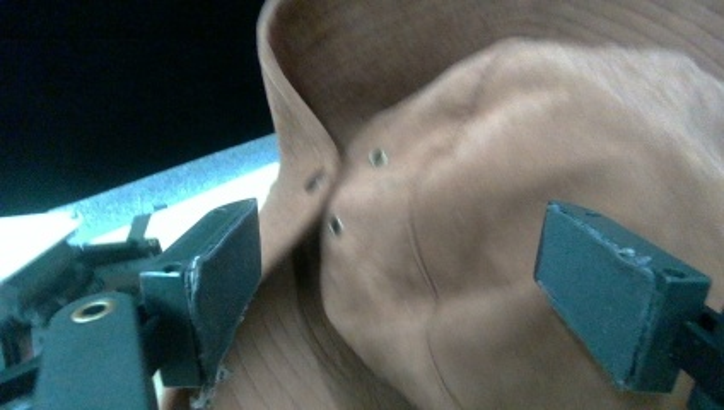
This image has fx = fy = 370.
Measure the straight-line distance from the spot at (161, 161) to the spot at (43, 282). I need it in inches. Number only.
34.5
Measure the straight-line distance from the spot at (646, 364) to the spot at (50, 238). I need it in inches. Number only.
13.1
Measure the straight-line distance from the spot at (26, 240) to the spot at (21, 229). I need it in inches. Number only.
0.3
Compute the depth difference, the spot at (161, 161) minus the spot at (38, 258). I need it in inches. Number only.
31.2
How far back from the lens is the spot at (646, 364), in inches? Number only.
2.7
